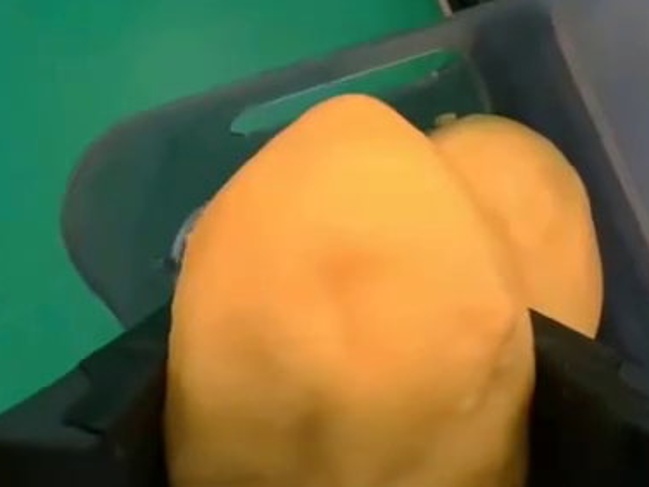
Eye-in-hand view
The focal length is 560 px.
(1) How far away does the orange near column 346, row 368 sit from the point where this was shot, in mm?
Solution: Depth: 71 millimeters.
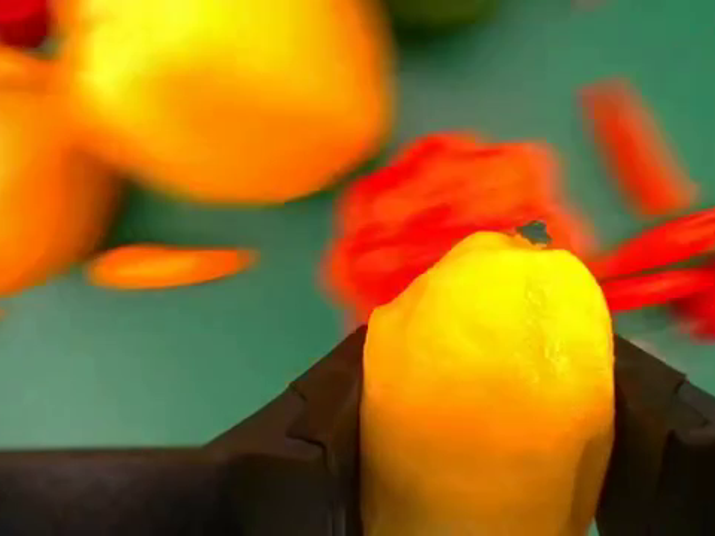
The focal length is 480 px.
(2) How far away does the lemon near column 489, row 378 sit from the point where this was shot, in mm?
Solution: Depth: 69 millimeters.
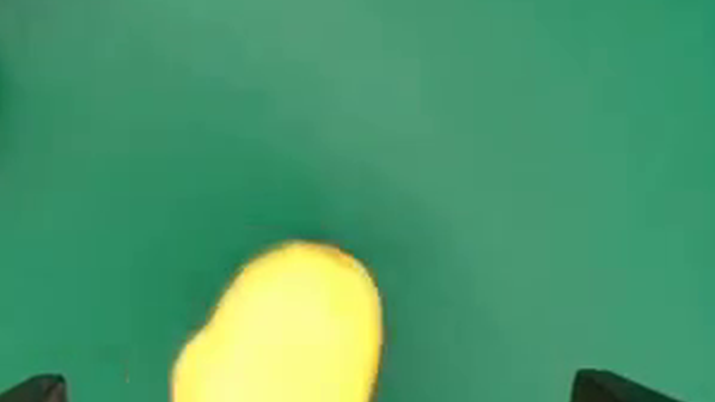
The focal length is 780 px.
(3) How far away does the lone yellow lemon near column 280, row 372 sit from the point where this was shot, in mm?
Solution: Depth: 190 millimeters.
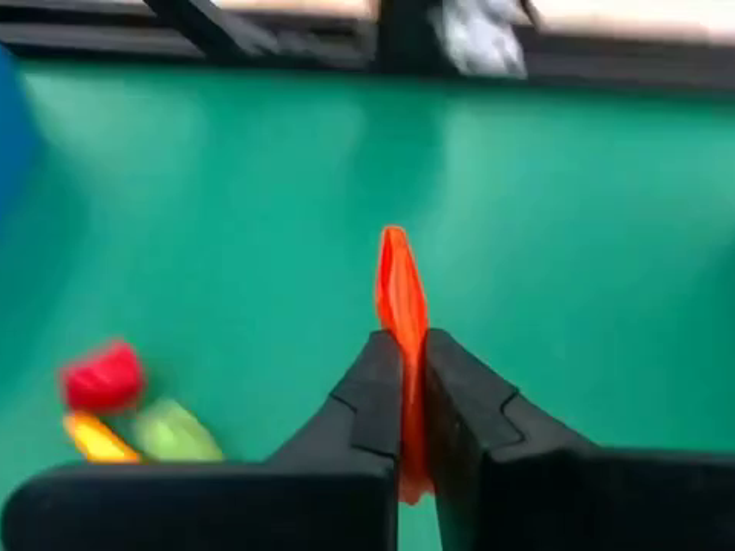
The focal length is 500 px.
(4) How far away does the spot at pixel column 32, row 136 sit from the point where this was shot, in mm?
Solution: Depth: 328 millimeters.
